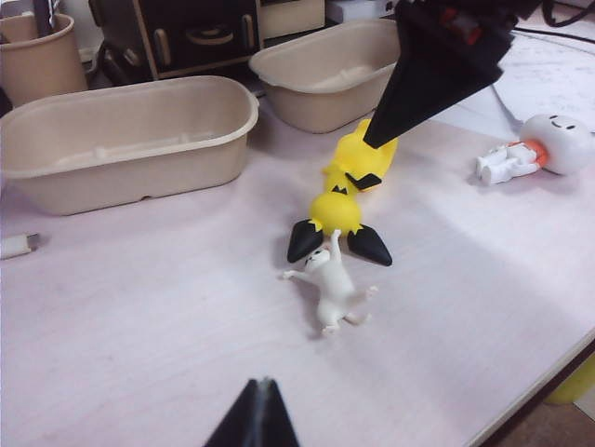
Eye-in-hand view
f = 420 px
Input: Which is nearer to the camera, would you say: the white animal near x=332, y=283 or the duck near x=364, y=161?
Output: the white animal
Input: Which is nearer to the camera, would you say: the surface at x=386, y=119 or the surface at x=189, y=116?
Output: the surface at x=386, y=119
Input: Which is nearer to the camera, would you say: the surface at x=337, y=276 or the surface at x=232, y=203?
Output: the surface at x=337, y=276
Input: Which is nearer to the camera, would you say: the surface at x=465, y=161 or the surface at x=488, y=297?
Output: the surface at x=488, y=297
Input: At what distance from the camera does the surface at x=47, y=222 appear? Spell it out.
Output: two hundred ninety-seven millimetres
Input: How far are the white animal near x=332, y=283 and the duck near x=364, y=161 from each other? Spell it out.
Output: ninety-five millimetres
Input: Please compute the straight-line distance between the surface at x=386, y=119 and the surface at x=465, y=161. Spell it out.
Output: one hundred twenty-three millimetres
